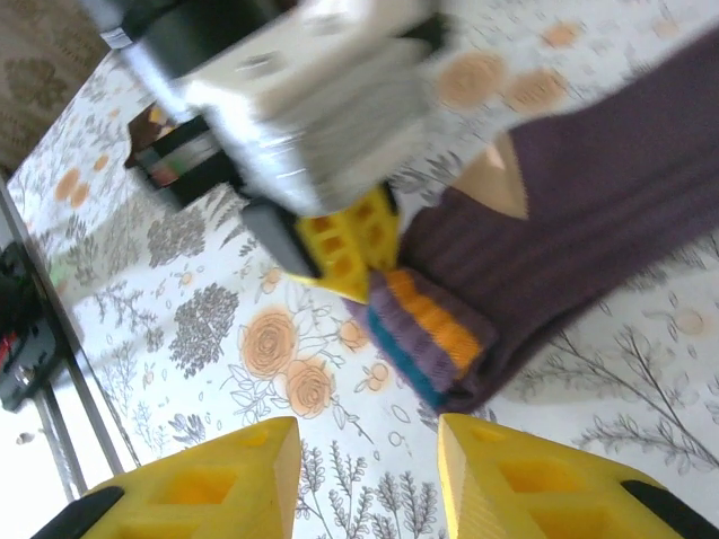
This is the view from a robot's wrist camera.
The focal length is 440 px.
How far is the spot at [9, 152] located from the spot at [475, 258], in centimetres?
67.8
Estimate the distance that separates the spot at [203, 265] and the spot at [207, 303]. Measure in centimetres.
3.2
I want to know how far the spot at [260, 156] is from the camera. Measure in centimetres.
9.8
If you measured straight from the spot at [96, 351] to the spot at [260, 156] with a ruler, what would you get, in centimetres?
31.1
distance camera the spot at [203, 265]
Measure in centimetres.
31.2
